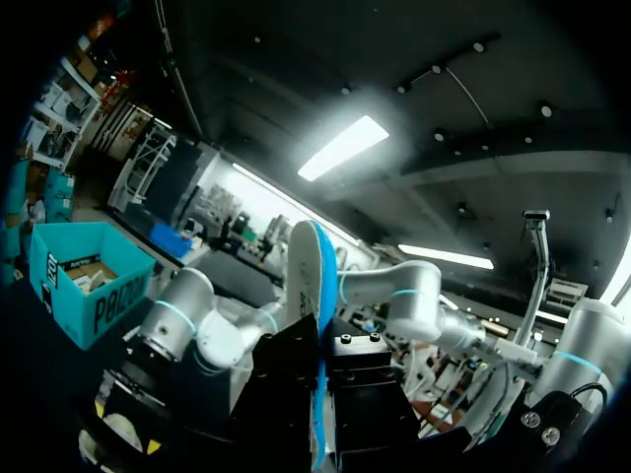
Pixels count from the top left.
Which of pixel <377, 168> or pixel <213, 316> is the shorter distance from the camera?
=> pixel <213, 316>
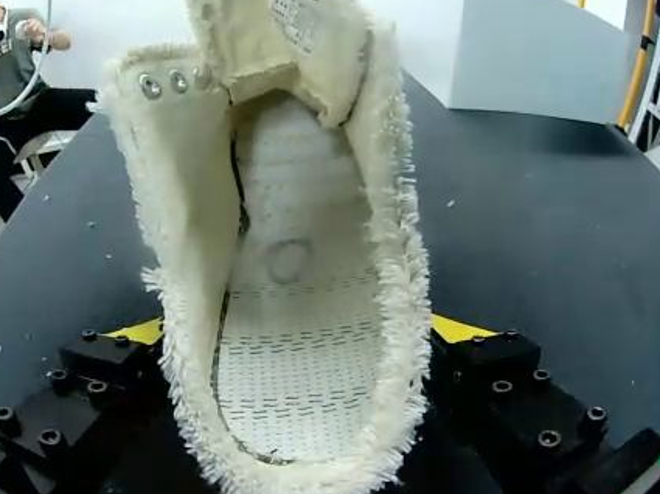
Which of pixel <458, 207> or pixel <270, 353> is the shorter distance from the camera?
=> pixel <270, 353>
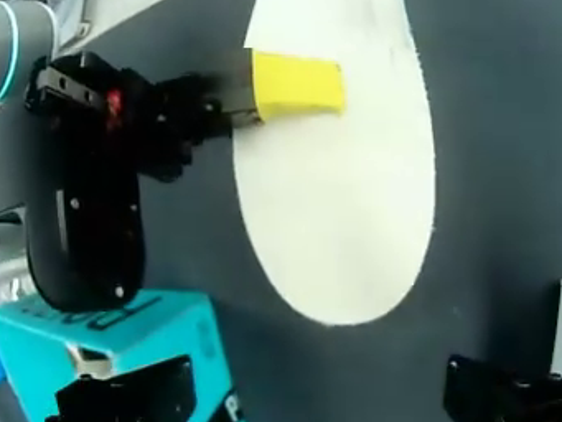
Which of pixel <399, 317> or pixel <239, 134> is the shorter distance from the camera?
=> pixel <239, 134>
